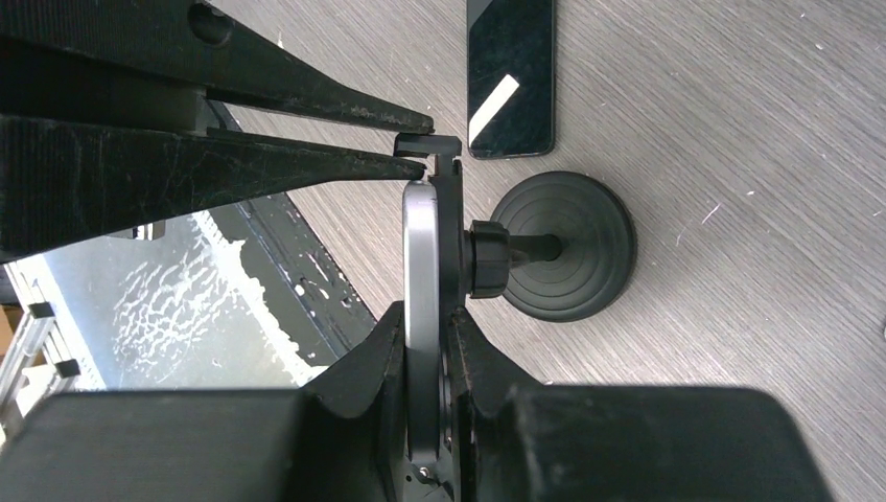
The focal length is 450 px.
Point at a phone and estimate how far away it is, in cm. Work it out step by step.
Position in the image: (509, 23)
Endpoints: (468, 79), (554, 79)
Span in pixels = 554 - 468 = 86 px
True span ≈ 7.0 cm
Distance = focal length · true span / span in pixels = 450 · 7.0 / 86 = 36.6 cm
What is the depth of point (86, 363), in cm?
69.6
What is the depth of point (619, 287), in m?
0.32
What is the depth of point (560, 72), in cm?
34.0
